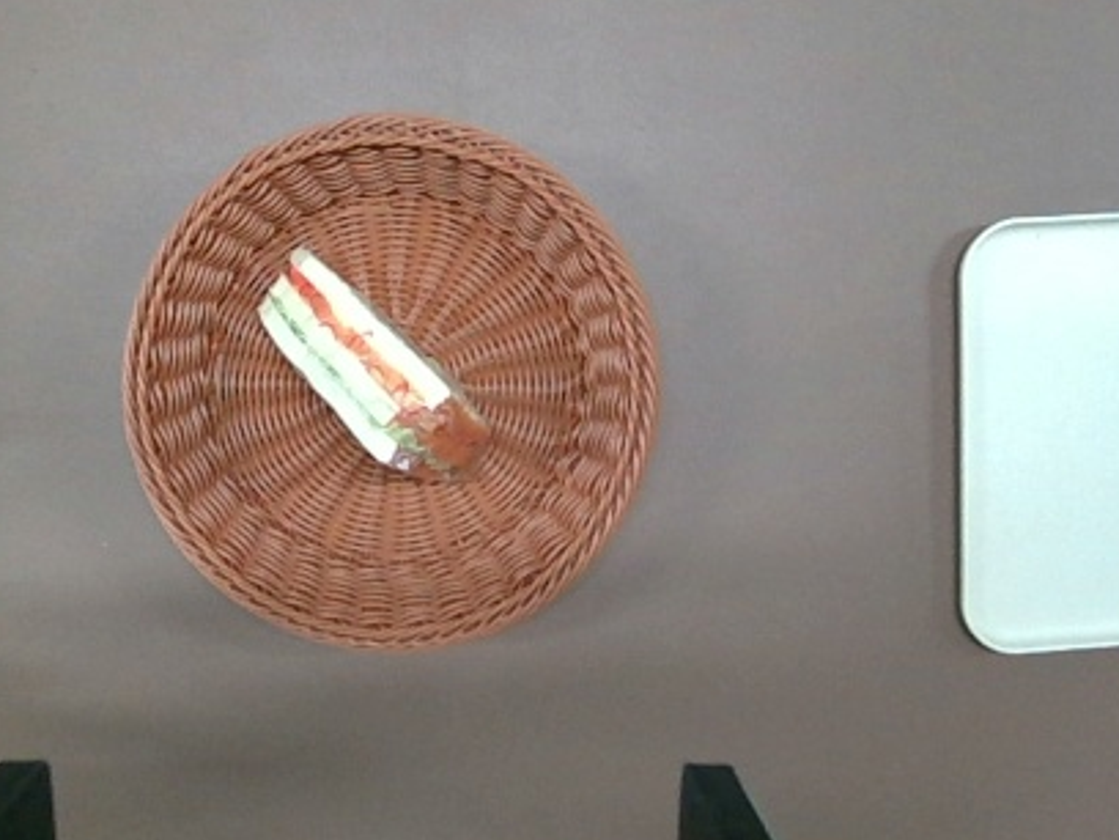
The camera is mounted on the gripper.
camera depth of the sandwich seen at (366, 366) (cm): 54
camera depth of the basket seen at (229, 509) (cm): 62
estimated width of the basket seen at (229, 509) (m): 0.29
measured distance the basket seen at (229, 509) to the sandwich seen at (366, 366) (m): 0.14
